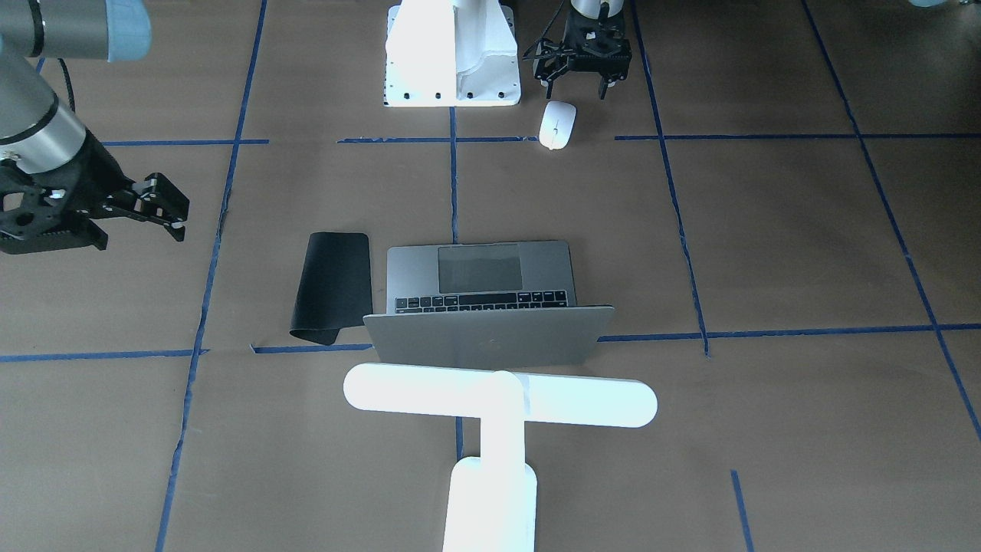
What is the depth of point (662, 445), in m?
0.784
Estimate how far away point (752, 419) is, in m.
0.809
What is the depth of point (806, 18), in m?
1.185
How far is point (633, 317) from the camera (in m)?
0.866
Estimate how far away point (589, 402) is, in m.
0.463
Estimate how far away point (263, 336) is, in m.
0.824
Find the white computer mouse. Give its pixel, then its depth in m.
(559, 118), 1.001 m
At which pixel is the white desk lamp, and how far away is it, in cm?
(492, 500), 42.1 cm
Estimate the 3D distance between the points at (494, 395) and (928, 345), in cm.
82.6
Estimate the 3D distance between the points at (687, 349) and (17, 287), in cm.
107.5
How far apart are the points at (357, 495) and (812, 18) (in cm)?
134.3
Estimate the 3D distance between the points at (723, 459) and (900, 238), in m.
0.553
